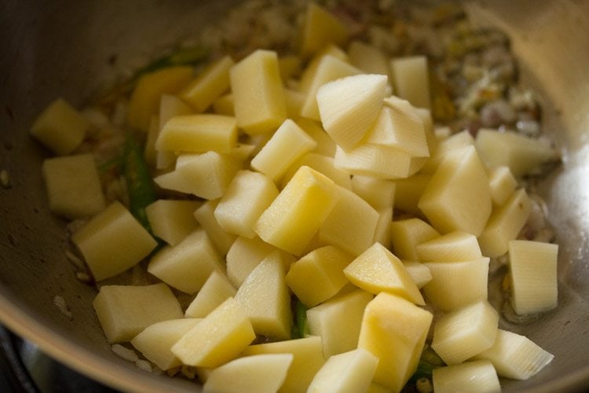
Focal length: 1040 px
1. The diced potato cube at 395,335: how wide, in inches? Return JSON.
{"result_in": 0.7}
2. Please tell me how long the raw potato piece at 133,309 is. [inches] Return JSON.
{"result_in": 0.9}
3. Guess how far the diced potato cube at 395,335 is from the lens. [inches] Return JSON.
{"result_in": 11.1}
